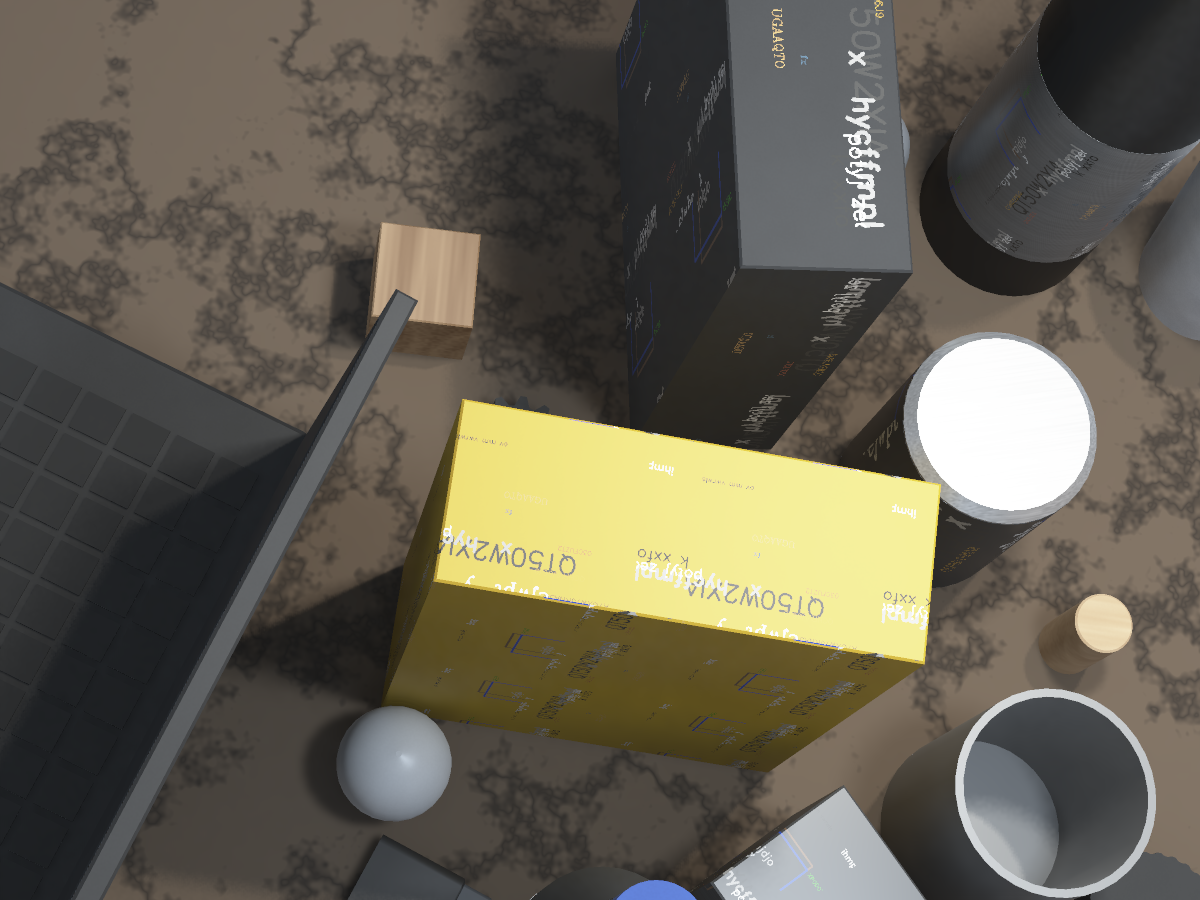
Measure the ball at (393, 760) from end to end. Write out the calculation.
Physical size ~ 4.2 cm
Opposite edges: (393, 706), (393, 820)
Size in pixels = 820 - 706 = 114 px
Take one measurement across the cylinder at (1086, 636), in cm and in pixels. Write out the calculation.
Physical size ~ 2.3 cm
Opposite edges: (1070, 609), (1100, 659)
Size in pixels = sqrt((1100 - 1070)**2 + (659 - 609)**2) = 58 px
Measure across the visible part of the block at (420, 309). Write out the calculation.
Physical size ~ 5.2 cm
Opposite edges: (415, 353), (430, 228)
Size in pixels = sqrt((430 - 415)**2 + (353 - 228)**2) = 126 px
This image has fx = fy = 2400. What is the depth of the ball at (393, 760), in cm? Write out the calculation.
Distance from the camera = focal length * physical size / size in pixels = 2400 * 4.2 / 114 = 88.4 cm
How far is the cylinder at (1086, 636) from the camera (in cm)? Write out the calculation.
Distance from the camera = focal length * physical size / size in pixels = 2400 * 2.3 / 58 = 95.2 cm
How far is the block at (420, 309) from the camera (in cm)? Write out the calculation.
Distance from the camera = focal length * physical size / size in pixels = 2400 * 5.2 / 126 = 99.0 cm
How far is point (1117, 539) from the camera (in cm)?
99.1
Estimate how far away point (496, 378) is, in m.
0.967
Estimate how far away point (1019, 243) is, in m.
0.964
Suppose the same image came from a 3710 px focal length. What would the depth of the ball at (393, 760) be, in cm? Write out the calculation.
Distance from the camera = focal length * physical size / size in pixels = 3710 * 4.2 / 114 = 136.7 cm
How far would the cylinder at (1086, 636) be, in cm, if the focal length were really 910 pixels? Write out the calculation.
Distance from the camera = focal length * physical size / size in pixels = 910 * 2.3 / 58 = 36.1 cm
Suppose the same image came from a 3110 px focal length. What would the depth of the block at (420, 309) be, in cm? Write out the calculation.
Distance from the camera = focal length * physical size / size in pixels = 3110 * 5.2 / 126 = 128.3 cm
